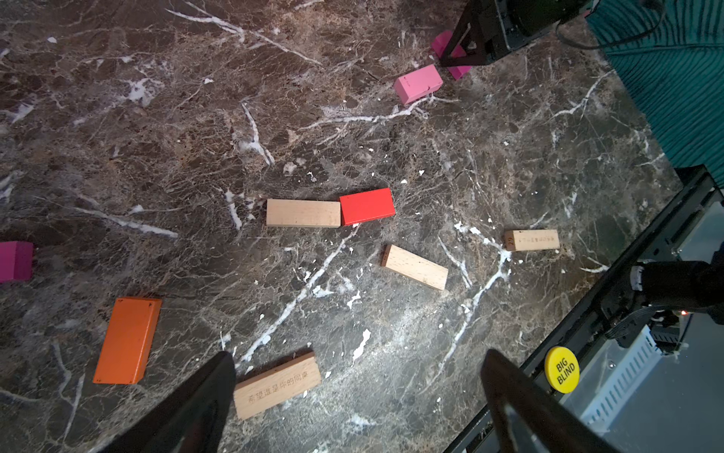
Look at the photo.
[request] Tell me how long the red rectangular wooden block is, end to end.
[reply] approx. 6.2 centimeters
